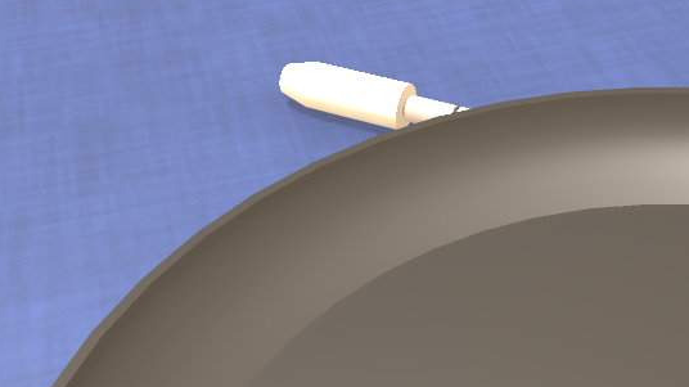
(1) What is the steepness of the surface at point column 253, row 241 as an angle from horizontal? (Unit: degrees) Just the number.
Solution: 44
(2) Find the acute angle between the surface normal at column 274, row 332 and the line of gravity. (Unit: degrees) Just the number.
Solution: 21
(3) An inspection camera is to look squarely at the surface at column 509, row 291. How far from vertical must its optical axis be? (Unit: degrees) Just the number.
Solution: 0
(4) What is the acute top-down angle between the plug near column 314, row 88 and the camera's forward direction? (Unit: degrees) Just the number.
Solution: 60
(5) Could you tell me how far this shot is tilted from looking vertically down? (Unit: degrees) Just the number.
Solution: 52
